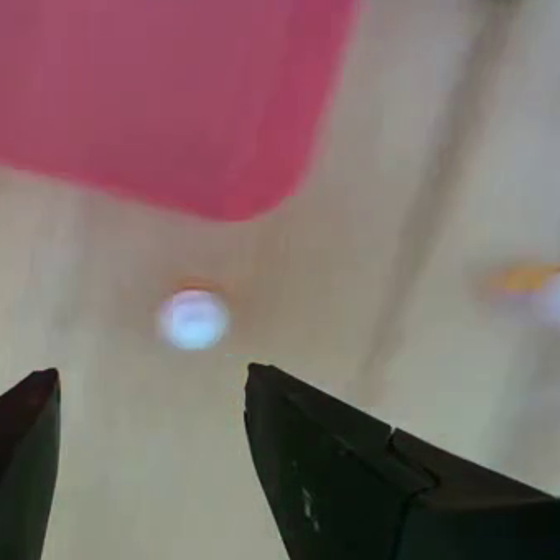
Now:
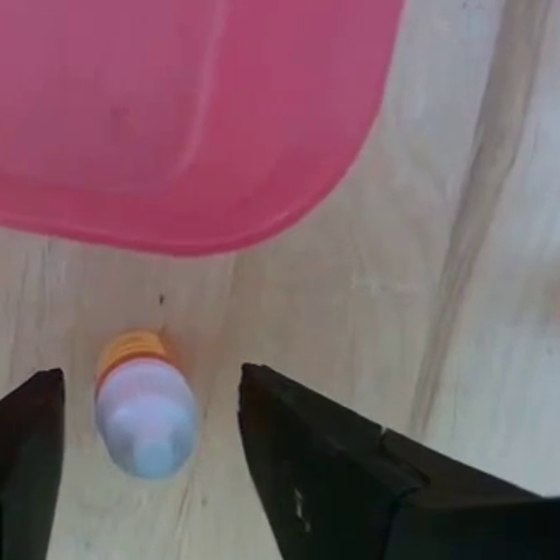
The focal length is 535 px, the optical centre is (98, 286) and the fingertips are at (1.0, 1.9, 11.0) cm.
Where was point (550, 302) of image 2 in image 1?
[479, 286]
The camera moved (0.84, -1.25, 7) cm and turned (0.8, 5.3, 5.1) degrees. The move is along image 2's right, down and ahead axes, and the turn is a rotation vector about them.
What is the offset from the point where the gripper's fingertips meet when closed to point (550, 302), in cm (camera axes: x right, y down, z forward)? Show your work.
In image 1: (479, 286)
Lens distortion: small
Without the rotation = (479, 286) rotated by (-0.8, -5.3, -5.1) degrees = (408, 263)
Disparity in x = 408 - 550 = -142 px
Pixels from centre = 408 - 98 = 310 px
Depth = (focal length × move right - pixels from centre × move ahead) / disparity = (535 × 0.84 - 310 × 7) / (-142) = (449.4 - 2170) / (-142) = -1720.6 / (-142) = 12.1 cm
Right of the camera ≈ 10.4 cm
Down from the camera ≈ 0.4 cm
Offset = (right, down, depth) - fingertips = (10.4, 0.4, 12.1) - (1.0, 1.9, 11.0) = (9.4, -1.5, 1.1) cm
Would the fingertips close on that exact spot? no
